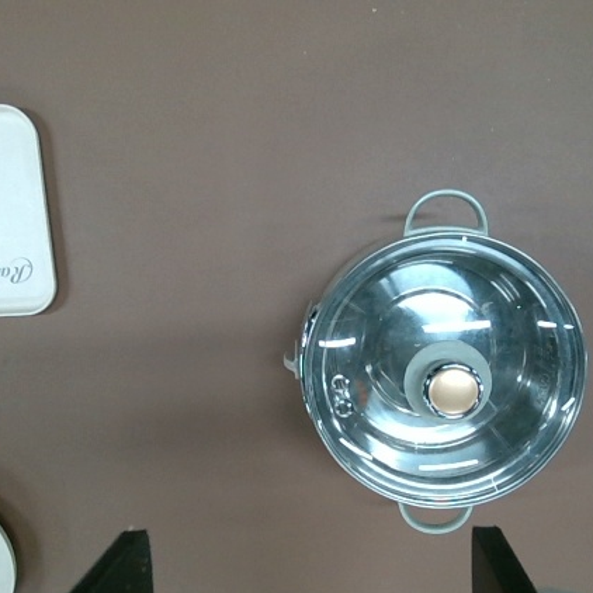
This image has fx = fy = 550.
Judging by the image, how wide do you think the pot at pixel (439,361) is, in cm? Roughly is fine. 24 cm
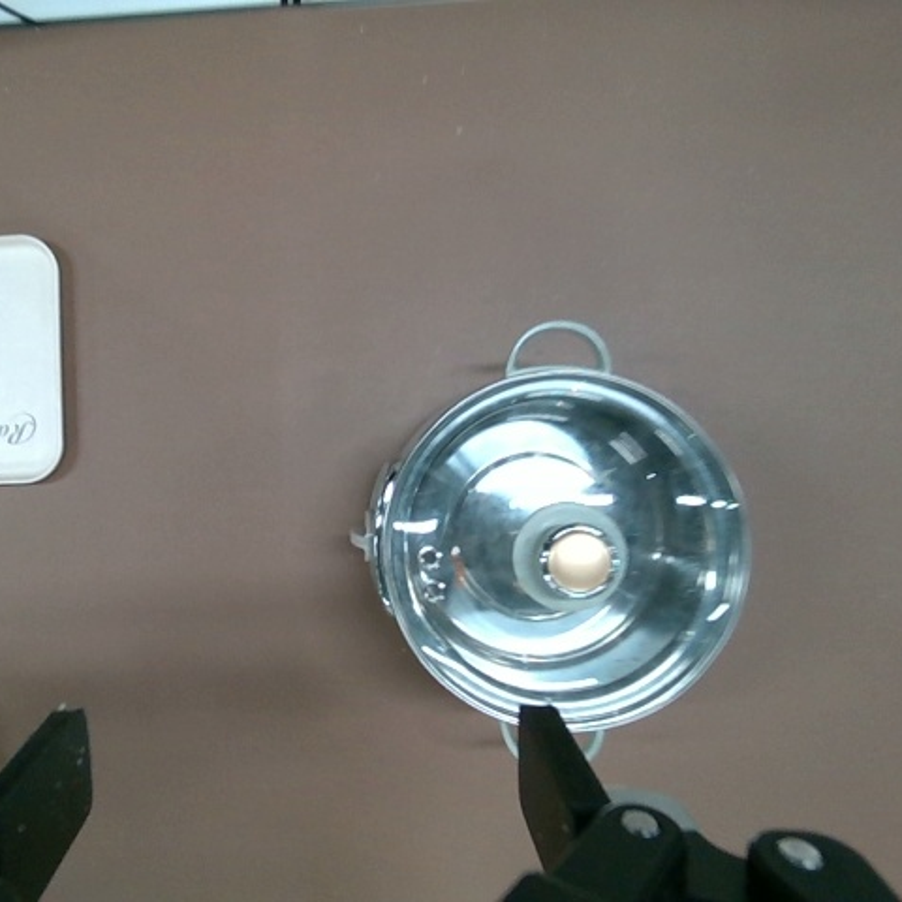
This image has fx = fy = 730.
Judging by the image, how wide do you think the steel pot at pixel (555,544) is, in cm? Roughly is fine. 24 cm
